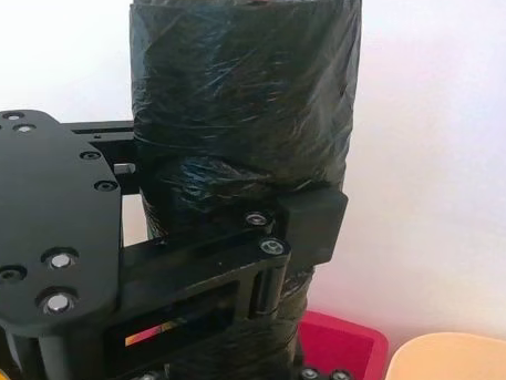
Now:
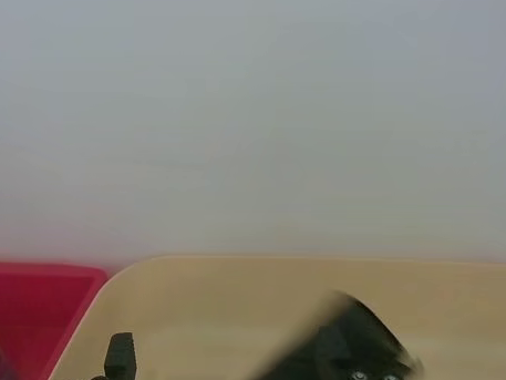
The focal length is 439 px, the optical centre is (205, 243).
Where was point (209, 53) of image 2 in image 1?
out of view
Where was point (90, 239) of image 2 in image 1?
[362, 295]
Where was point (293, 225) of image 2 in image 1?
out of view
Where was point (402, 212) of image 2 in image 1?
out of view
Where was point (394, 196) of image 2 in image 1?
out of view
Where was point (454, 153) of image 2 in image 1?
out of view
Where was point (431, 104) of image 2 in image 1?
out of view
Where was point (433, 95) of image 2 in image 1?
out of view
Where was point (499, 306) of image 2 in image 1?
out of view
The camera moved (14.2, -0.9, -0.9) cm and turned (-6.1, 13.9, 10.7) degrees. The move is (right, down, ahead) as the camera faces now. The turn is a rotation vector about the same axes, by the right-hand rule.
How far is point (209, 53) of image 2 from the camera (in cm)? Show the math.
Same point in image 1: out of view, so can't triangulate
Depth ≈ 27.7 cm
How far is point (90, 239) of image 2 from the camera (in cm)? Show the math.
Same point in image 1: (362, 295)
Lens distortion: small
Without the rotation = (362, 295) rotated by (6.1, -13.9, -10.7) degrees = (252, 228)
Parallax in x = 252 - 90 = 162 px
Pixels from centre = 252 - 205 = 47 px
Depth = (focal length × move right - pixels from centre × move ahead) / parallax = (439 × 14.2 - 47 × (-0.9)) / 162 = (6233.8 - (-42.3)) / 162 = 6276.1 / 162 = 38.7 cm
